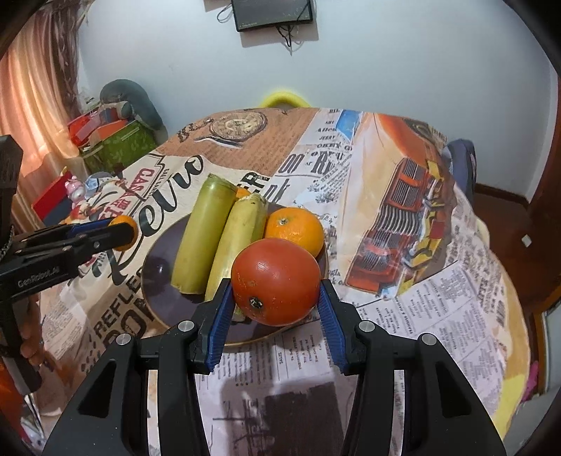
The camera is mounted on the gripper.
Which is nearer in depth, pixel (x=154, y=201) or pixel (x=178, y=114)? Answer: Pixel (x=154, y=201), it seems.
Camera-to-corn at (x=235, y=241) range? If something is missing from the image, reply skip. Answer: Its depth is about 0.176 metres.
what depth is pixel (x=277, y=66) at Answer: 0.916 metres or so.
